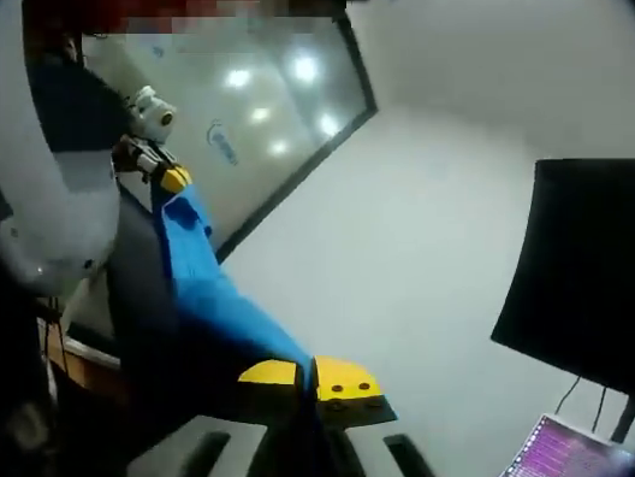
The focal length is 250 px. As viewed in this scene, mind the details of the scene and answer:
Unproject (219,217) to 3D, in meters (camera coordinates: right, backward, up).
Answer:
(-0.513, -1.256, 0.111)

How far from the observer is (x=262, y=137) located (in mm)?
1195

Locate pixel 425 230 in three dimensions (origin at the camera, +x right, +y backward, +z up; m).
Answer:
(0.466, -1.029, 0.034)

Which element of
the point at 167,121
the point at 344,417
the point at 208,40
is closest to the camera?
the point at 344,417

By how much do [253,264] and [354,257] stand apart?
0.51 m

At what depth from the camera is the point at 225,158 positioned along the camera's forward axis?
1118 millimetres

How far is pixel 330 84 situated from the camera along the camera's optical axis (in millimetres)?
1294

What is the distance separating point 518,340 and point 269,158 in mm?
1302

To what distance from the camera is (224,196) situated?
1.22 m

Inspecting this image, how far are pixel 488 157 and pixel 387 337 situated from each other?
3.537 ft

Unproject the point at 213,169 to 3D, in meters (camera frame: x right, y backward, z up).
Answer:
(-0.493, -1.103, 0.330)

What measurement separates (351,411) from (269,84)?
1.30 meters

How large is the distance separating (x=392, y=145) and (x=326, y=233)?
68.3 cm

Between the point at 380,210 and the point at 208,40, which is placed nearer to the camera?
the point at 208,40

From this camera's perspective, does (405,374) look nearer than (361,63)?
Yes

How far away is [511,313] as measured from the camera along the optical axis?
31.4cm

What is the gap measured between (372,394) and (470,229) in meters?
1.09

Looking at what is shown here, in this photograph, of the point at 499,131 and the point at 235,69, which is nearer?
the point at 235,69

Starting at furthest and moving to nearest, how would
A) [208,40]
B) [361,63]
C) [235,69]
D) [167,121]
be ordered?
[361,63] → [235,69] → [208,40] → [167,121]

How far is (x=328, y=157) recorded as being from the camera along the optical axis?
150.8 centimetres

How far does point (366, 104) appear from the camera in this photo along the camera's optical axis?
1564mm

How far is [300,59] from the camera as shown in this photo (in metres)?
1.08

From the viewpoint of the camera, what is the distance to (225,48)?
819mm
